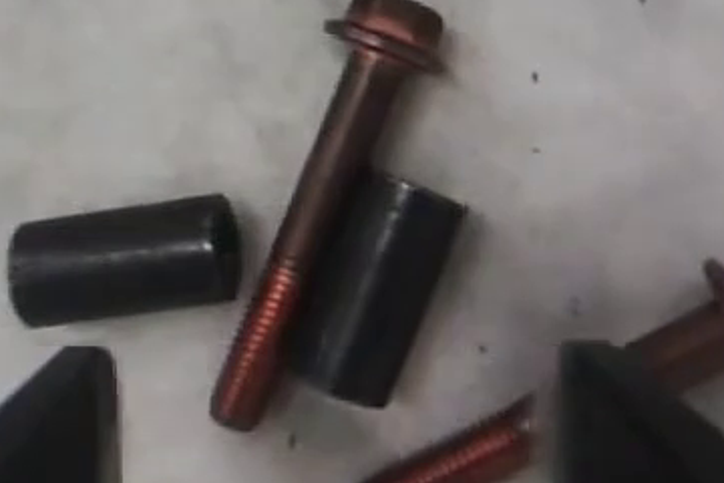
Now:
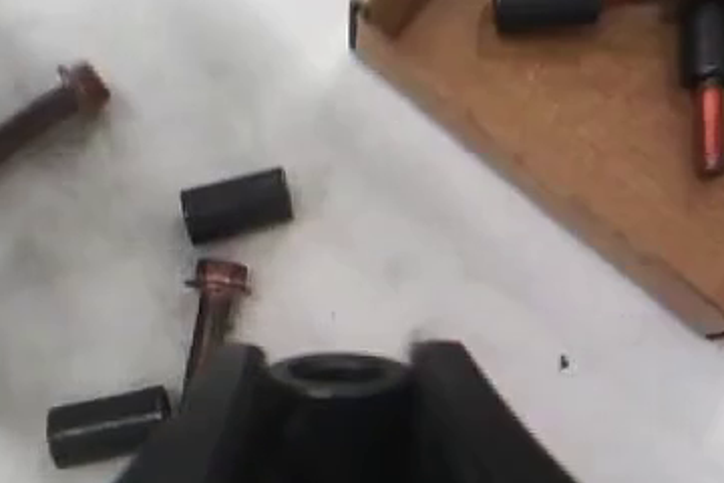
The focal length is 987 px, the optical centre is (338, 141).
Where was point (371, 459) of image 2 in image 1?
moved
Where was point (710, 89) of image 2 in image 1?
out of view
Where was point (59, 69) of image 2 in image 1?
out of view
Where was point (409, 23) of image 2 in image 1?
out of view
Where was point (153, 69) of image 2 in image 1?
out of view
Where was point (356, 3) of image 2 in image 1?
out of view
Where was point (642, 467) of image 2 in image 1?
out of view
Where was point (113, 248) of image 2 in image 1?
out of view
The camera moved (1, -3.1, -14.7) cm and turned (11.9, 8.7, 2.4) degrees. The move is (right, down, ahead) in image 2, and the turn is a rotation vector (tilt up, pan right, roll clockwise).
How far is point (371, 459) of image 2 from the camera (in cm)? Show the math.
Match in image 1: it moved, so can't triangulate
Estimated depth ≈ 10.5 cm
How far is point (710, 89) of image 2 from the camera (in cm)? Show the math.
Match in image 1: out of view, so can't triangulate
Estimated depth ≈ 32.0 cm
